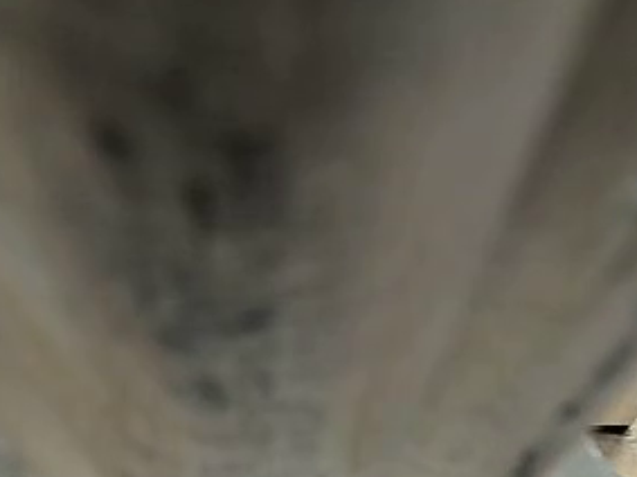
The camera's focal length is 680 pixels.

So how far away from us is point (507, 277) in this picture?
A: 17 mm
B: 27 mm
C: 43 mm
C: 43 mm
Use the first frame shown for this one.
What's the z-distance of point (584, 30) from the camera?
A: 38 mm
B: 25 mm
A: 38 mm
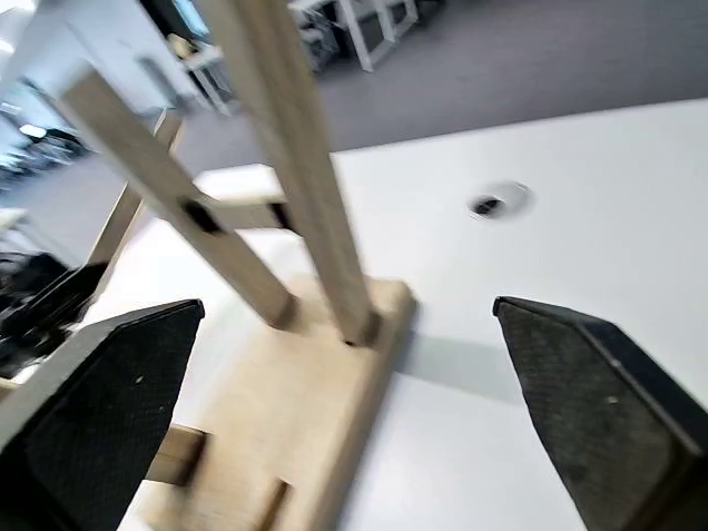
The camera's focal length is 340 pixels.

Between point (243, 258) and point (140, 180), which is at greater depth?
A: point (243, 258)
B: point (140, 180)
A: point (243, 258)
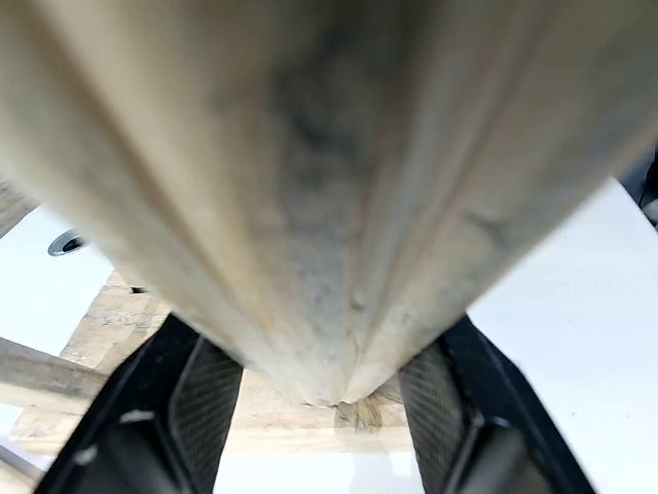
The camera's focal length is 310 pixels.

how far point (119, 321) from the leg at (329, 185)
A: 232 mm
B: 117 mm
A: 232 mm
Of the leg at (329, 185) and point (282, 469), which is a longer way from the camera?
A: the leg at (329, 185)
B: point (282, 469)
B: point (282, 469)
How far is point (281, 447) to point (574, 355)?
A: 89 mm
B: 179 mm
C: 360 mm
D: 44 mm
B: 179 mm
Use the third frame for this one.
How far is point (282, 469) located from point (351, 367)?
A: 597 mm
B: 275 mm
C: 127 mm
C: 127 mm
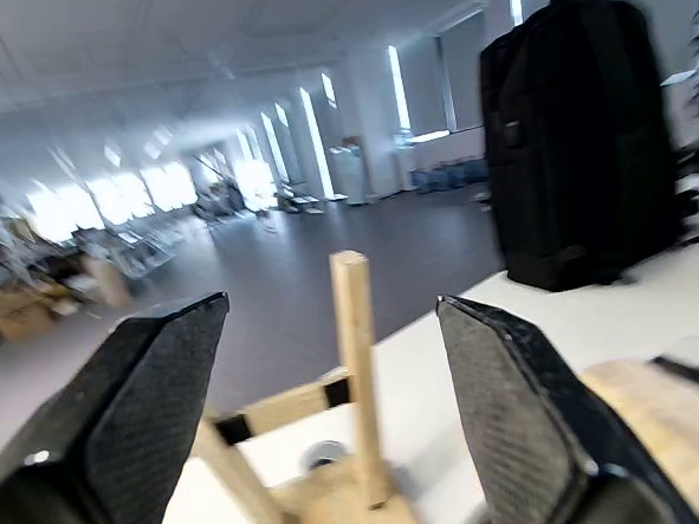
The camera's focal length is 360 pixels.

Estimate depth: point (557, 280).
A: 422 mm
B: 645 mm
B: 645 mm
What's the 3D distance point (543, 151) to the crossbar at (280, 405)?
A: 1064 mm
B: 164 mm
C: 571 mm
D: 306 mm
C: 571 mm
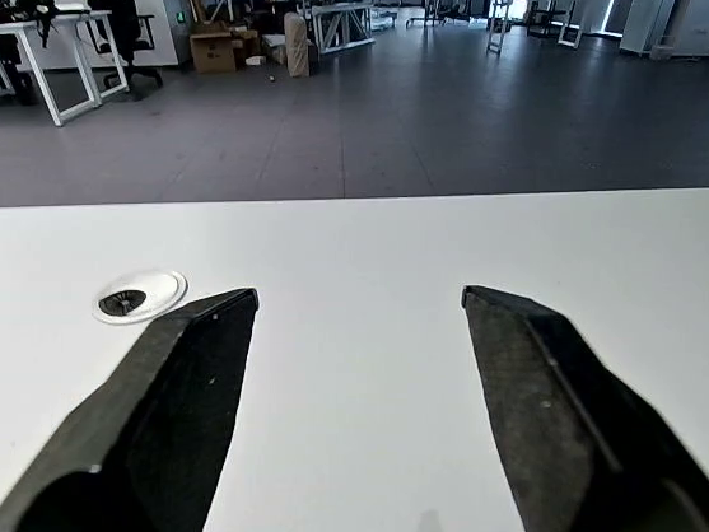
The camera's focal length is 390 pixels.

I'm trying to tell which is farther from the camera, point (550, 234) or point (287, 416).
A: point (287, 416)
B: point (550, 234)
B: point (550, 234)
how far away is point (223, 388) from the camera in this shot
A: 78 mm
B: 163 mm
A: 78 mm
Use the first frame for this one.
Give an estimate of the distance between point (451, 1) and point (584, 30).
7 mm
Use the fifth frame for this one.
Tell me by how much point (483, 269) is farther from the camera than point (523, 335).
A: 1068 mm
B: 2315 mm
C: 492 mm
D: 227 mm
D: 227 mm
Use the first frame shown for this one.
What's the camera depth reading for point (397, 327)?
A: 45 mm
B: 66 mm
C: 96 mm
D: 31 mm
A: 45 mm
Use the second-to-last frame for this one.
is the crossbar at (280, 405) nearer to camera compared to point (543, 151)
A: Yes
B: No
A: Yes
